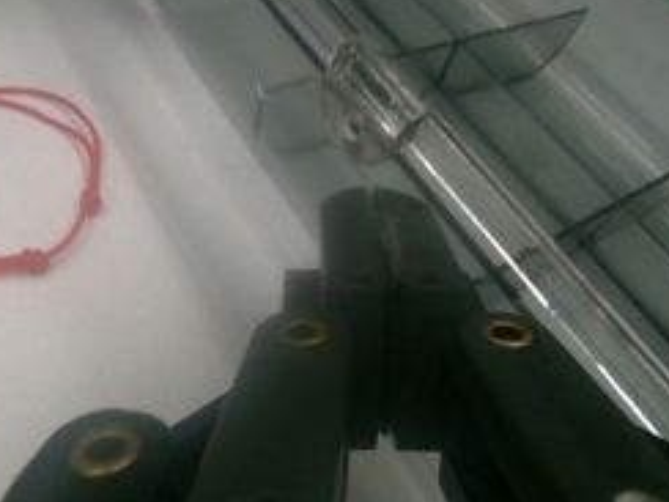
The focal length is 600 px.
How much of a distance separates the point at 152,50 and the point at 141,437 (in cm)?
13.2

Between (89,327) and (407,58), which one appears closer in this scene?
(89,327)

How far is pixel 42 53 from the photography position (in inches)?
5.97

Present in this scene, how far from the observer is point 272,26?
0.371ft

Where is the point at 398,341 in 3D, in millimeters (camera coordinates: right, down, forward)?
(8, 11, 77)

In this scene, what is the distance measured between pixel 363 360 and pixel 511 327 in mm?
19

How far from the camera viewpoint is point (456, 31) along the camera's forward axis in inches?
8.02

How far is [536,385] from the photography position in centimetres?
6.3

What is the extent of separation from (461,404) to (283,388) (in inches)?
0.89

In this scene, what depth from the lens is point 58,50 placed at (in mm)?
154

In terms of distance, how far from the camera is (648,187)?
0.463 feet

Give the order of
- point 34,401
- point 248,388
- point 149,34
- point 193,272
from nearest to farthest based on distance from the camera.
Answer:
1. point 248,388
2. point 34,401
3. point 193,272
4. point 149,34

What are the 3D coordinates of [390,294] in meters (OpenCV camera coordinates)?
(0.007, 0.006, 0.077)

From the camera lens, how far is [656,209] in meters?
0.18

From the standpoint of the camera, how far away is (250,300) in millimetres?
127

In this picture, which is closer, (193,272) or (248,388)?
(248,388)

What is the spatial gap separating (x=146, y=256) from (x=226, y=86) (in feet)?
0.16

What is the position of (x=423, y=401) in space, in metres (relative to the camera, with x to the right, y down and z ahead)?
(0.011, 0.019, 0.078)

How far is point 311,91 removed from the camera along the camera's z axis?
112 mm

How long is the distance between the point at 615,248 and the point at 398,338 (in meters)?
0.11

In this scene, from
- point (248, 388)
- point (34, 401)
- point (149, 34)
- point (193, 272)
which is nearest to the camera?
point (248, 388)

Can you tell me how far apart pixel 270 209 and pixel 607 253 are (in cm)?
9.0

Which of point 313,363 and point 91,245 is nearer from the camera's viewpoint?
point 313,363
